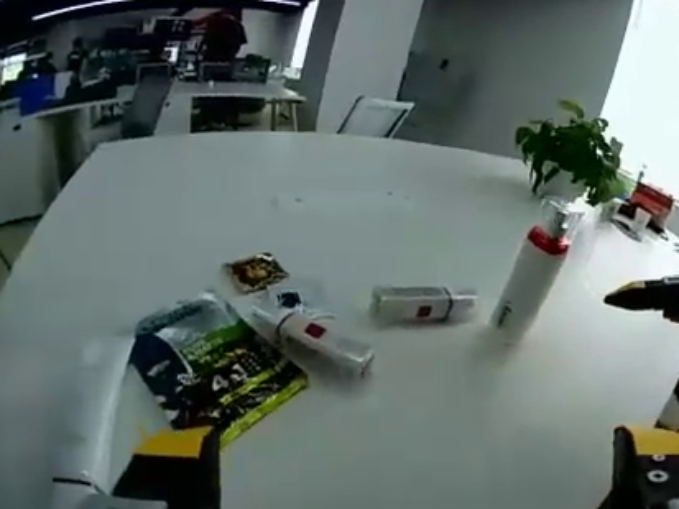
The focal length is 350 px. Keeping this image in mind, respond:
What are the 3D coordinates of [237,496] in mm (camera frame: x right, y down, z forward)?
(-77, 155, 182)

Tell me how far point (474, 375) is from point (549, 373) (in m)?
0.095

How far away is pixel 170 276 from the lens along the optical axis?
373mm

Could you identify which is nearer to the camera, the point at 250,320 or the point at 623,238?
the point at 250,320

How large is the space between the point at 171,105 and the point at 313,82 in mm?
1362

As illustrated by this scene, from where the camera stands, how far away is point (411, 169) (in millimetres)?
914

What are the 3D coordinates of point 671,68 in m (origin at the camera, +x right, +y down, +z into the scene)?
(2.149, -1.394, 1.273)

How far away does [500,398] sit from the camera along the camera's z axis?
0.904 feet

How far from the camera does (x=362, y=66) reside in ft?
8.761

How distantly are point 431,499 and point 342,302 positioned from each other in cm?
22.7

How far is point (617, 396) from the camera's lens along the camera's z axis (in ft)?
0.890

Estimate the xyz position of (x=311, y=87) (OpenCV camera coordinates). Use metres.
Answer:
(-0.308, -1.481, 2.855)

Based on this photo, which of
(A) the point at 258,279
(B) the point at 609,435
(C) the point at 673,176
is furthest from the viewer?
(C) the point at 673,176

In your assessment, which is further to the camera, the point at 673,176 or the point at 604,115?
the point at 604,115

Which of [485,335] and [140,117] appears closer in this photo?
[485,335]

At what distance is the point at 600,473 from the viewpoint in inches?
7.54

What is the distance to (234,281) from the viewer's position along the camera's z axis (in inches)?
15.04

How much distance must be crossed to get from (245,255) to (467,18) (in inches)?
142.64

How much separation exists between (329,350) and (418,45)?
13.485ft

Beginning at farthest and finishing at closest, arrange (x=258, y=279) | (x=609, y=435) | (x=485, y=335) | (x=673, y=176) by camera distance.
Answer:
(x=673, y=176)
(x=258, y=279)
(x=485, y=335)
(x=609, y=435)

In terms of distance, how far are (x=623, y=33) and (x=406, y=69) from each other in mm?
2511

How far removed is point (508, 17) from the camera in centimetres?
237.5

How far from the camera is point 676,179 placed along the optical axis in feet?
4.728
